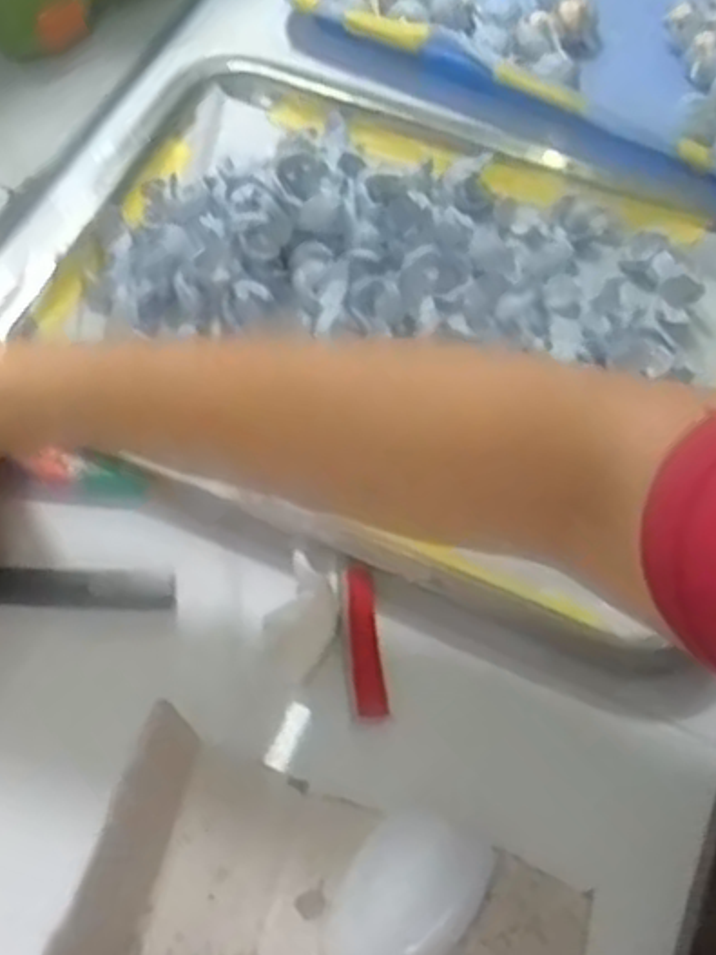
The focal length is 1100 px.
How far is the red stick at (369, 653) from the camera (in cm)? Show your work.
Edge pixels: (353, 563), (373, 723)
Actual size ≈ 6.6 cm
Size in the image = √((373 − 353)² + (723 − 563)²) = 161 px
Distance = focal length × actual size / size in the image = 1100 × 6.6 / 161 = 45.1 cm
